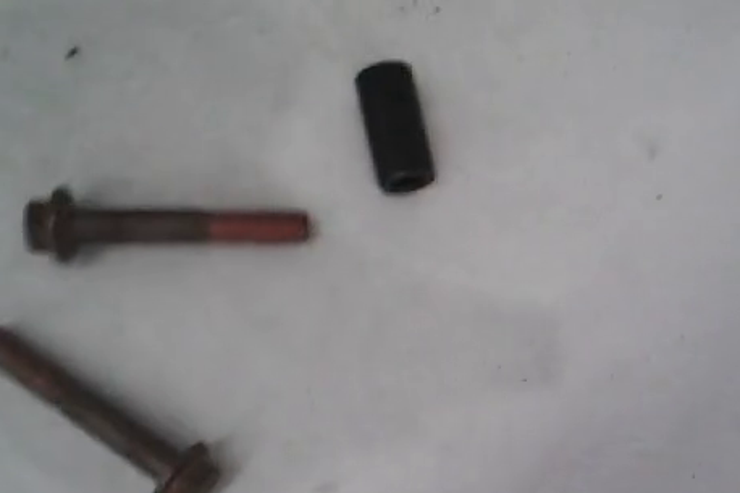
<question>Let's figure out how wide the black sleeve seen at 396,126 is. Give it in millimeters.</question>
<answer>The span of the black sleeve seen at 396,126 from edge to edge is 19 millimeters.</answer>
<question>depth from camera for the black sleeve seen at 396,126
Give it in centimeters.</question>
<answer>The depth of the black sleeve seen at 396,126 is 24.9 centimeters.</answer>
